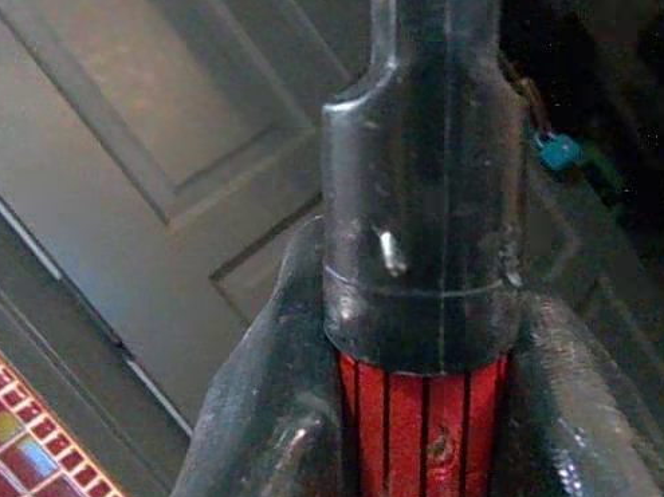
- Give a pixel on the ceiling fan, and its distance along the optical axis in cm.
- This photo doesn't show any ceiling fan.
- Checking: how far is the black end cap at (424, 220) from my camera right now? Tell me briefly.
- About 5.7 centimeters.
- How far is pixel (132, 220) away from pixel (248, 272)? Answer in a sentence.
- I'd say 15.4 centimeters.
